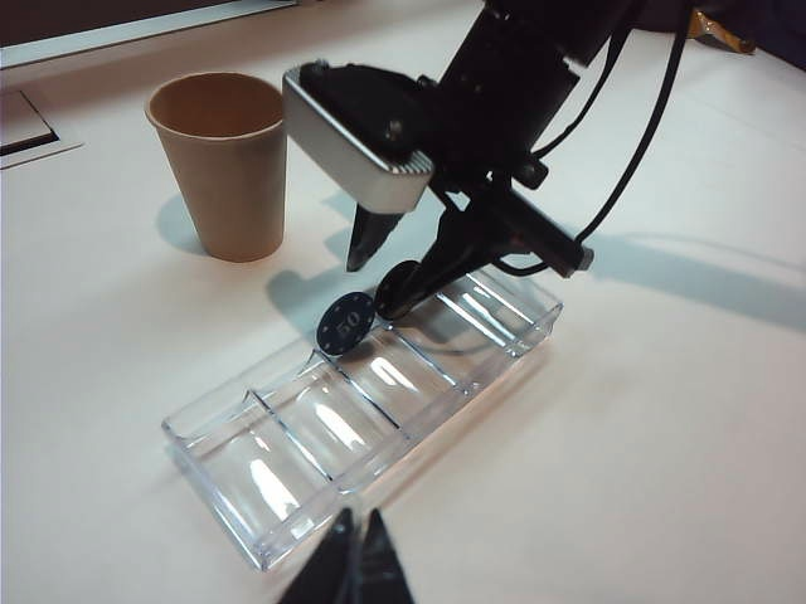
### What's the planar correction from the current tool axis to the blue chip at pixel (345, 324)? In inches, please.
Move 1.1 in to the left and 2.9 in down.

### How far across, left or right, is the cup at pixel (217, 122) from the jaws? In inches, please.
It comes to 4.4 in to the left.

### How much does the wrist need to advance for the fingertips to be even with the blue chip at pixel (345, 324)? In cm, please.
About 19.1 cm, forward only.

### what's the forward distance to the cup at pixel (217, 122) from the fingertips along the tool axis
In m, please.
That'd be 0.291 m.

